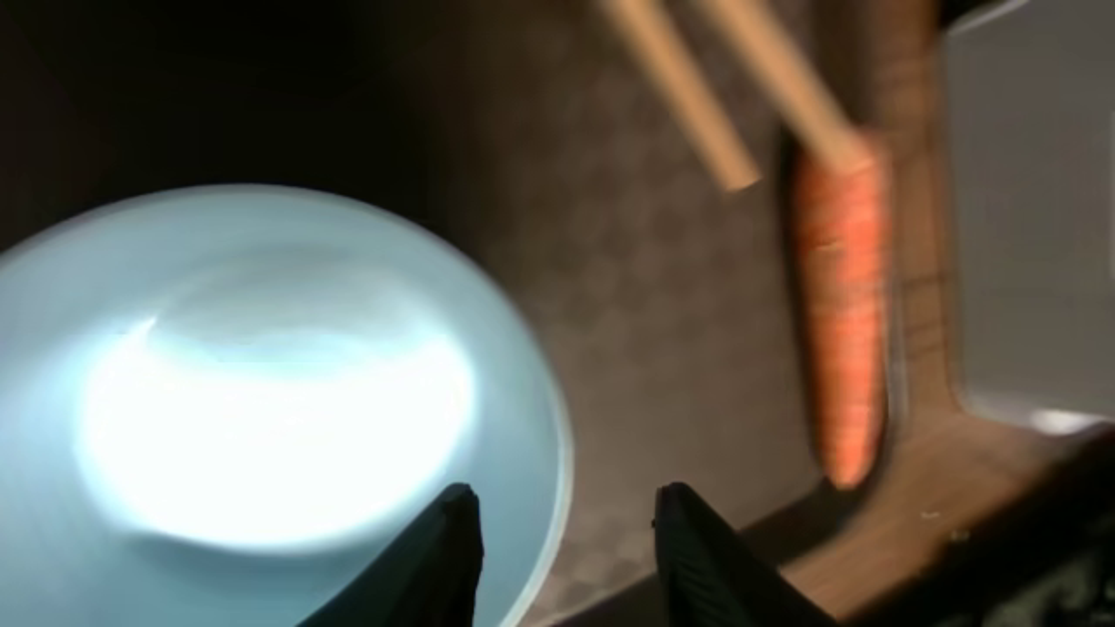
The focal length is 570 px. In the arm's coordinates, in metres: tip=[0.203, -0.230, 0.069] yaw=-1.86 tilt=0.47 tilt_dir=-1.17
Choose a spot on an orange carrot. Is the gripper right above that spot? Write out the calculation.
Orange carrot: pixel (842, 220)
Where the gripper would land: (476, 407)
Offset right in the image ≈ 0.114 m
Offset up in the image ≈ 0.051 m
Image right, in the arm's axes = (cos(yaw), sin(yaw)) = (cos(-1.86), sin(-1.86)) = (-0.285, -0.958)
Image up, in the arm's axes = (-sin(yaw), cos(yaw)) = (0.958, -0.285)
Move = offset right * image right + offset up * image up = 0.114 * (-0.285, -0.958) + 0.051 * (0.958, -0.285) = (0.016, -0.124) m
New position = tip + move = (0.203, -0.230) + (0.016, -0.124) = (0.219, -0.354) m
Length of the move = sqrt(0.016^2 + (-0.124)^2) = 0.125 m
Lined up (within 0.02 m)? 0.125 >= 0.02, so no
